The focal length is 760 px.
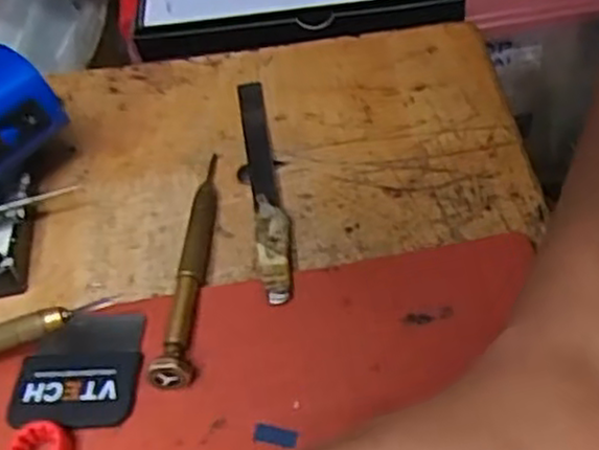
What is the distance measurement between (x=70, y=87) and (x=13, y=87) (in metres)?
0.081

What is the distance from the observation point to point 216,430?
25.1 centimetres

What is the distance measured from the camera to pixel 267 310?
10.85 inches

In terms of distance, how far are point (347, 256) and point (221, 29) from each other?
0.541 feet

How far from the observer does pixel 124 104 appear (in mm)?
359

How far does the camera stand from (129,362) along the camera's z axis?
0.268m

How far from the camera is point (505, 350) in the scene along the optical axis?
18.1cm

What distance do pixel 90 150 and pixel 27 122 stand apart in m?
0.050

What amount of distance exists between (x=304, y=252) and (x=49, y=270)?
0.319ft

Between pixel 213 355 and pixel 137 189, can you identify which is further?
pixel 137 189

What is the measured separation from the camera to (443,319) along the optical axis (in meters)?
0.264

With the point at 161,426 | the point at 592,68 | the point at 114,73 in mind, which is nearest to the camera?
the point at 161,426

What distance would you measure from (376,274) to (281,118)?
9.8 centimetres

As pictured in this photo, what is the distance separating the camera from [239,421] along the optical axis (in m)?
0.252

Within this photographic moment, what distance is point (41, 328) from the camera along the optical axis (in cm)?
25.9

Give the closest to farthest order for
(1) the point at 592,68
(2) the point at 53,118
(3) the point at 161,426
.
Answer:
(3) the point at 161,426 → (2) the point at 53,118 → (1) the point at 592,68

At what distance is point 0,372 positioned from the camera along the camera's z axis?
0.271m

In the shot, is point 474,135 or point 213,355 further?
point 474,135

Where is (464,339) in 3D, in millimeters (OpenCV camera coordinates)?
(56, 39, 258)

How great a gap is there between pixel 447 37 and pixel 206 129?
0.124 meters

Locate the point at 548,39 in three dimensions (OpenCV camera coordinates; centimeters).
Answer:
(14.7, -11.0, 43.5)

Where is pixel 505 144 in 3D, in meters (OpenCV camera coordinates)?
(0.088, -0.034, 0.317)

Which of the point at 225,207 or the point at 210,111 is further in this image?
the point at 210,111
